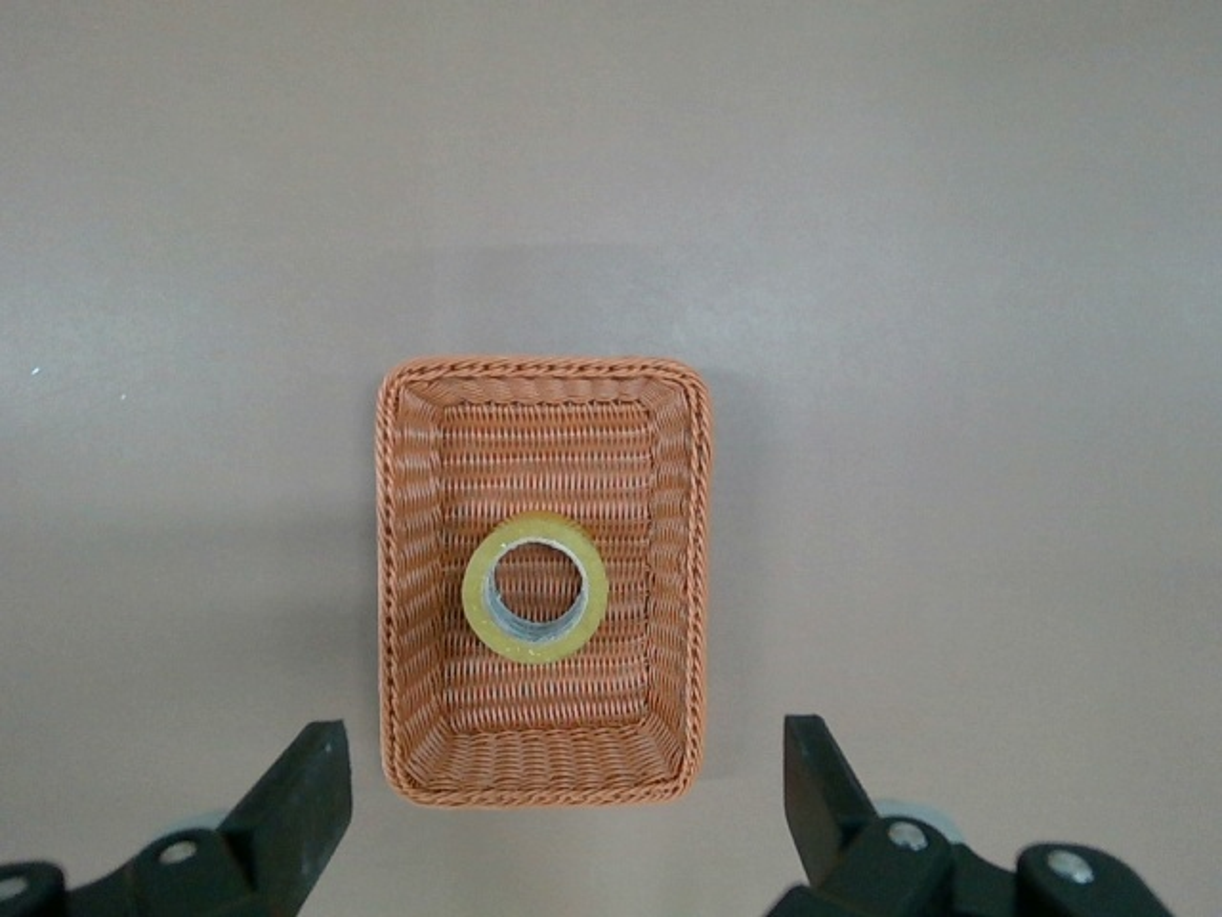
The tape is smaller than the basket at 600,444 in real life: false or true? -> true
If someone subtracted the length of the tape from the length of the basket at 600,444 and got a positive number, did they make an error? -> no
